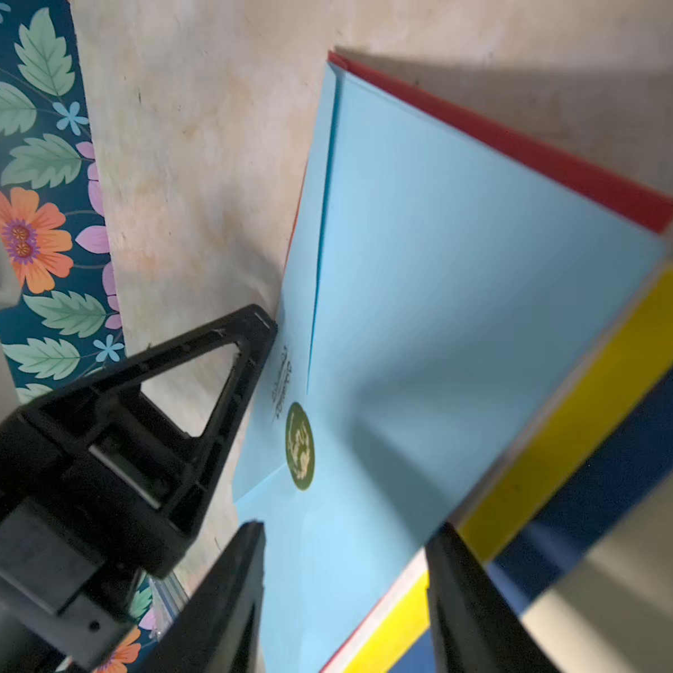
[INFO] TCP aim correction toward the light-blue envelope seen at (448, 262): Right by 2.6 cm; up by 6.1 cm
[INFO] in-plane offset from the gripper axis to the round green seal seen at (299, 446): Left by 1.5 cm; down by 2.7 cm
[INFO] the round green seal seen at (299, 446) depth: 16.2 cm
